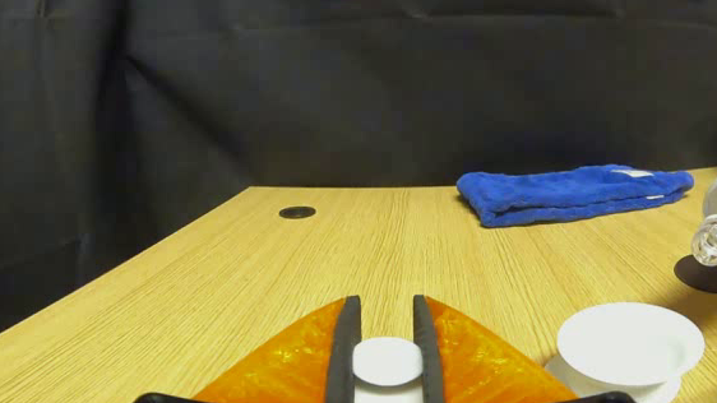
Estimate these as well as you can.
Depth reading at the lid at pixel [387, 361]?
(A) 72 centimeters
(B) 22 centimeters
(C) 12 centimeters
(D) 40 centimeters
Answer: (C)
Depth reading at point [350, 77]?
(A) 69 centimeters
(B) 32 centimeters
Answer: (A)
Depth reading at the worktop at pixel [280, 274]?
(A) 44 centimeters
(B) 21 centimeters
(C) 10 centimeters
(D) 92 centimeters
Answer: (A)
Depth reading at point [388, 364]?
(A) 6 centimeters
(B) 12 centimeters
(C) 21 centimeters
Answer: (B)
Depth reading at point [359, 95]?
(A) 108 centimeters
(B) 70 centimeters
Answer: (B)
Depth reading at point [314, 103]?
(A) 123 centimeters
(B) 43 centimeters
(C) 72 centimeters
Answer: (C)
